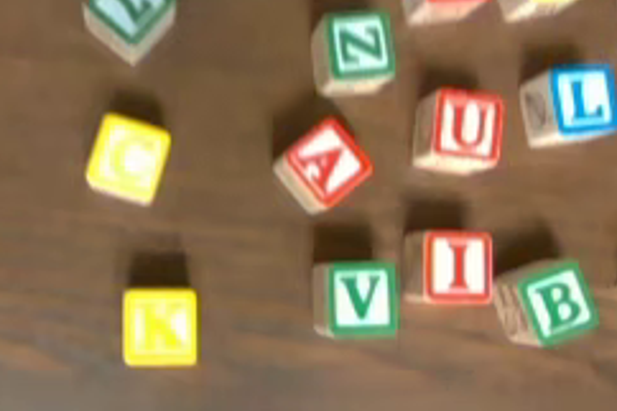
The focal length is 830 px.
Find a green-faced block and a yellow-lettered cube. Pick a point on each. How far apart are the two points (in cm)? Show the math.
Green-faced block: at (358, 287), depth: about 35.3 cm
Yellow-lettered cube: at (131, 141), depth: about 35.3 cm
Difference in the image plane: about 11.4 cm
Depth difference = 35.3 - 35.3 = 0.0 cm
Straight-line distance = sqrt(difference in the image plane^2 + depth difference^2) = sqrt(11.4^2 + 0.0^2) = 11.4 cm
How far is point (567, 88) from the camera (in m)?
0.371
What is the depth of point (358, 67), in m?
0.365
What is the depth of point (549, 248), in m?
0.393
